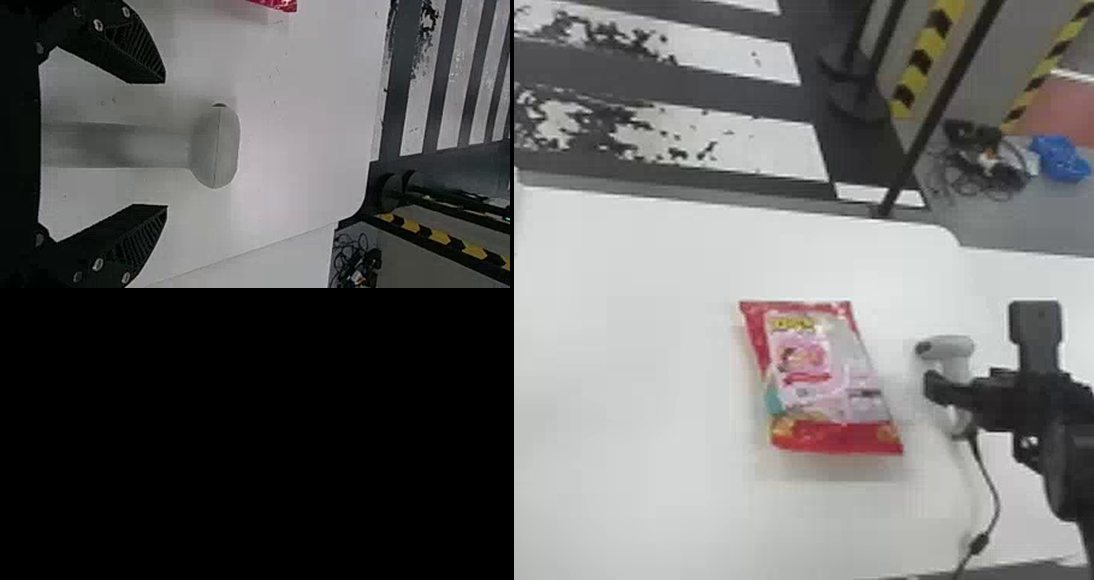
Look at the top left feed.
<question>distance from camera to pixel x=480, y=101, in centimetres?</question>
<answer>~305.4 centimetres</answer>
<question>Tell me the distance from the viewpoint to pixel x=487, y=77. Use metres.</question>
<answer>~3.067 metres</answer>
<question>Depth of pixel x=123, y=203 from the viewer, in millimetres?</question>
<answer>~222 millimetres</answer>
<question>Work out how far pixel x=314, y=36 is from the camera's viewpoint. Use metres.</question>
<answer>~0.320 metres</answer>
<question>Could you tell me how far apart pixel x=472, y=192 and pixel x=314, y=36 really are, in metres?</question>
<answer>~4.332 metres</answer>
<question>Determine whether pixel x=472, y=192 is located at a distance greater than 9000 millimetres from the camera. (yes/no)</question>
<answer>No</answer>
